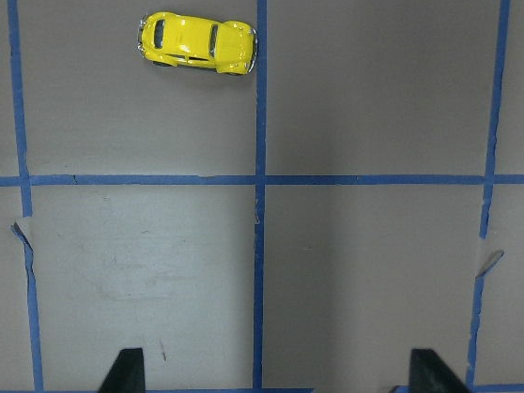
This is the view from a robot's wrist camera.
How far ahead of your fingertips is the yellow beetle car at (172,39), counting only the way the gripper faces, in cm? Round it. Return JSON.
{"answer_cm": 26}
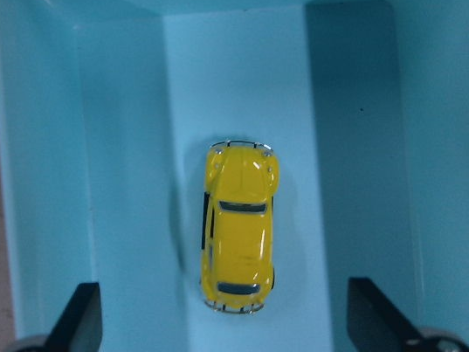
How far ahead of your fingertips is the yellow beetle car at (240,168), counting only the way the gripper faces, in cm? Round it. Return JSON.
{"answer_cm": 10}
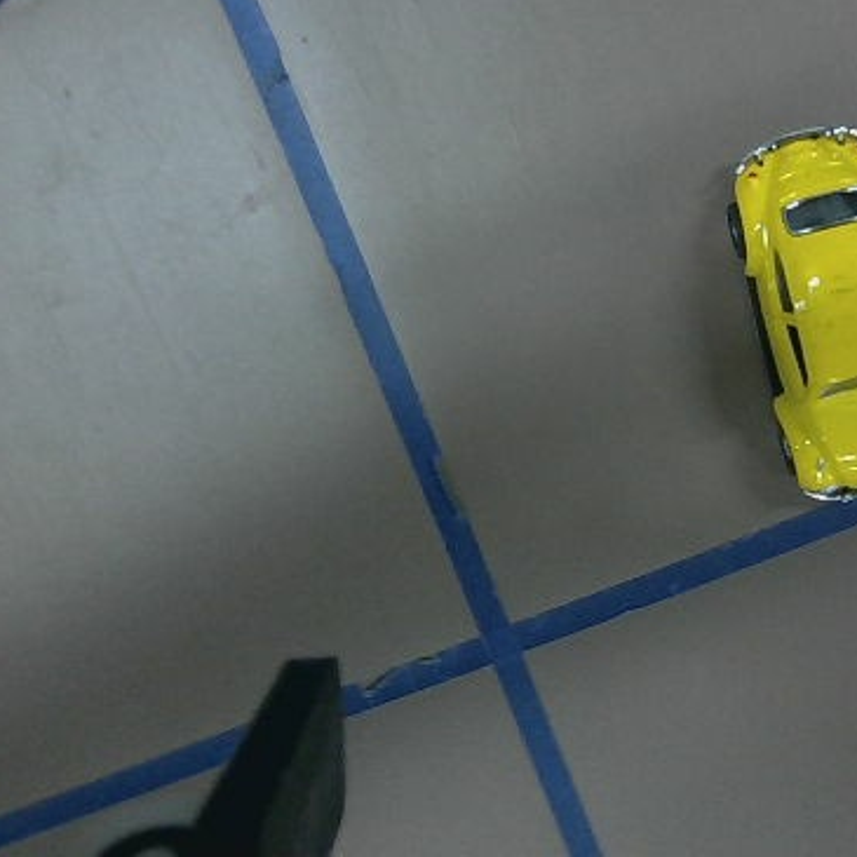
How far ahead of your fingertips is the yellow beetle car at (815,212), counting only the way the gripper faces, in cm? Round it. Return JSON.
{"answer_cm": 14}
